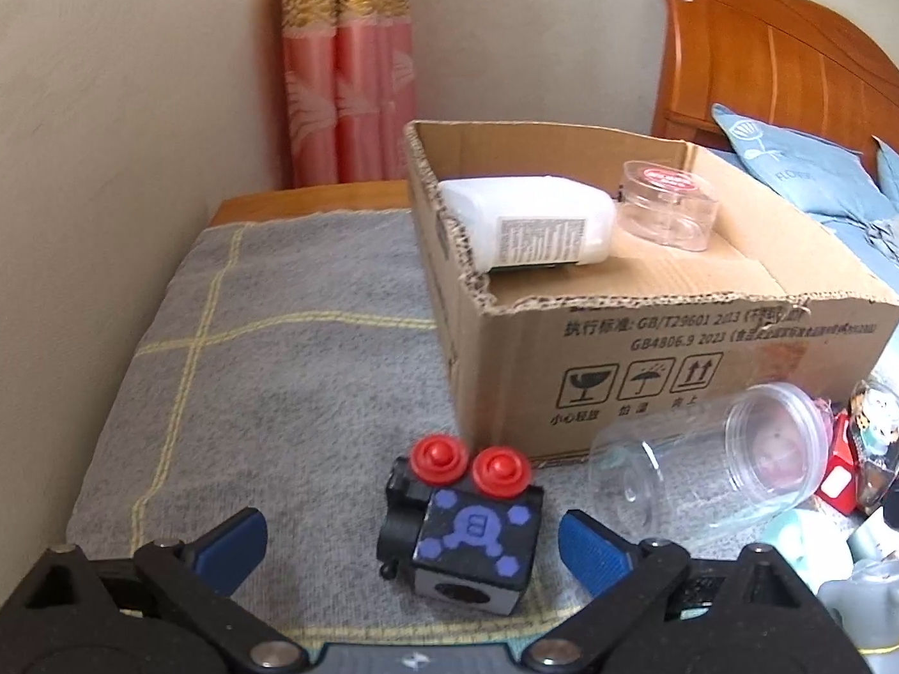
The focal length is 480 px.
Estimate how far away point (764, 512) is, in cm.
14.7
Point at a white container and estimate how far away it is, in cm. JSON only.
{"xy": [517, 221], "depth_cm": 21.9}
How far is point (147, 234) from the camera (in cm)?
26.9
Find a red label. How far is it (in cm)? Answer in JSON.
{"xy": [674, 181], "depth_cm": 28.3}
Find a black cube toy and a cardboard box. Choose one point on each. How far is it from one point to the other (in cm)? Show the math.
Black cube toy: at (457, 532), depth ≈ 13.4 cm
Cardboard box: at (549, 354), depth ≈ 13.9 cm
Gap in the image plane ≈ 5.9 cm
Depth gap = 13.9 - 13.4 = 0.5 cm
Distance = √(gap in the image plane² + depth gap²) = √(5.9² + 0.5²) = 5.9 cm
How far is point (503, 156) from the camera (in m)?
0.323
